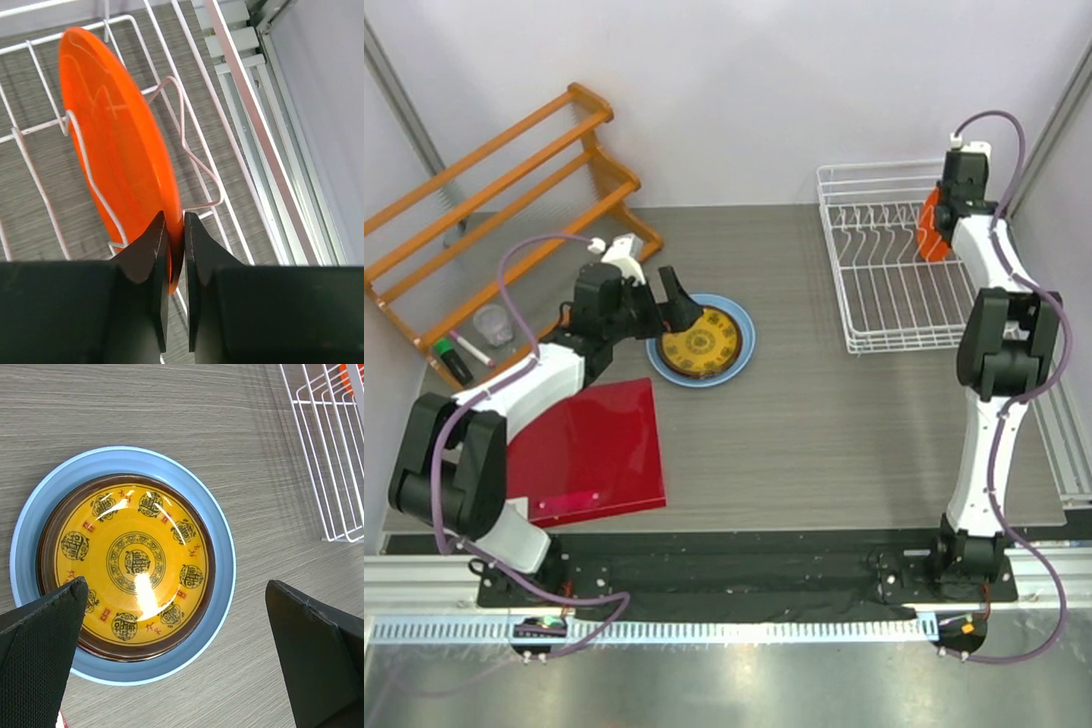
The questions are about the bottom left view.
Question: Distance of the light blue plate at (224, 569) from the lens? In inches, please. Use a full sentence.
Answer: The z-distance from the camera to the light blue plate at (224, 569) is 11.6 in.

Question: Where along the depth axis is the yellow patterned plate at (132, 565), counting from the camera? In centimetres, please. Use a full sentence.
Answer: Measured from the camera, the yellow patterned plate at (132, 565) is 25.5 cm away.

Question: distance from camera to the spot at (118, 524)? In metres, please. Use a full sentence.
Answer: The estimated depth of the spot at (118, 524) from the camera is 0.254 m.

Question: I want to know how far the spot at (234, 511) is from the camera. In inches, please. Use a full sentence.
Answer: The distance from the camera to the spot at (234, 511) is 13.6 in.

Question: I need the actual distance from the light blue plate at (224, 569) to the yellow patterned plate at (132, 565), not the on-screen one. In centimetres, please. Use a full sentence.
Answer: The straight-line distance between the light blue plate at (224, 569) and the yellow patterned plate at (132, 565) is 9.4 cm.

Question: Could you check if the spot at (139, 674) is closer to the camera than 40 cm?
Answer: yes

